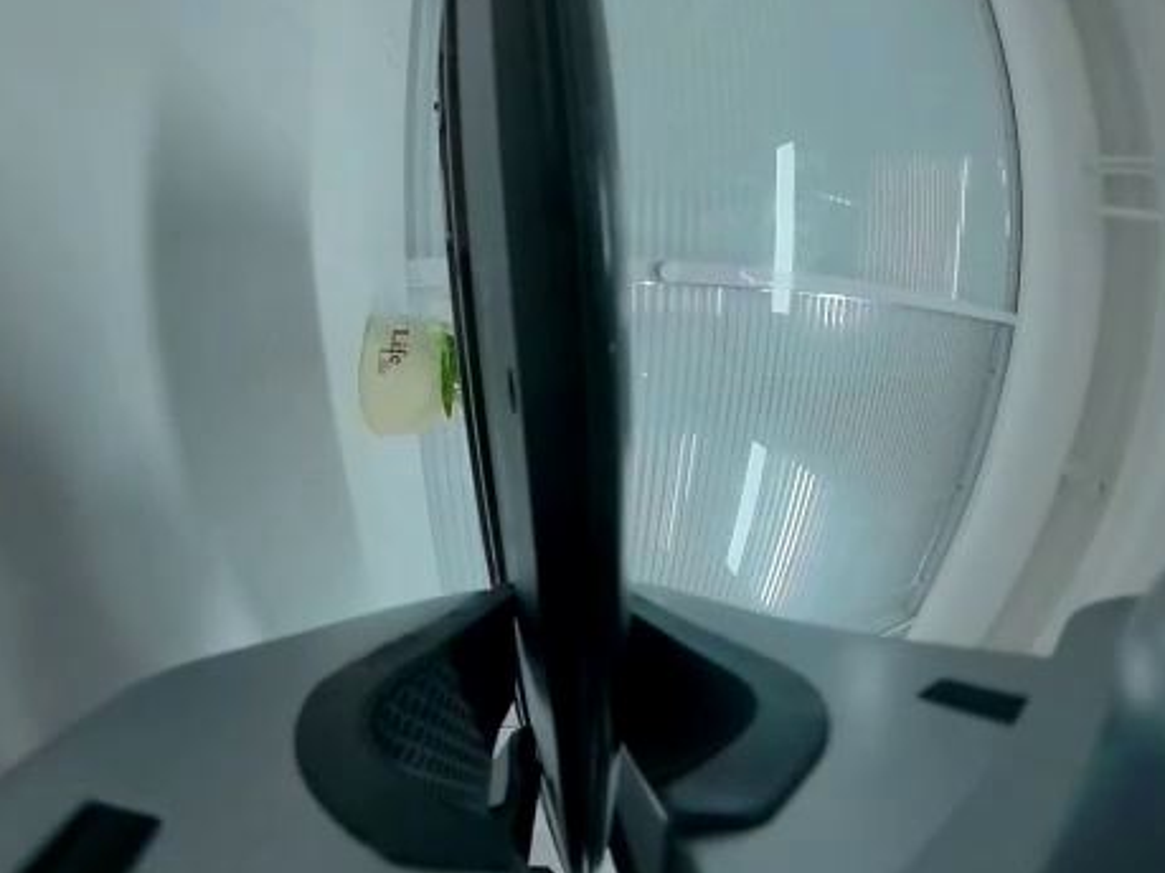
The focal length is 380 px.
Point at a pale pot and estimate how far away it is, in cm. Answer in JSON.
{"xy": [399, 371], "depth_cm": 34.5}
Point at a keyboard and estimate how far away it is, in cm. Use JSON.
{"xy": [539, 252], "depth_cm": 6.0}
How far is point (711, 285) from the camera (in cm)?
56.2
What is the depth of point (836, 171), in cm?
51.8
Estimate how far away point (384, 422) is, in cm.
36.5
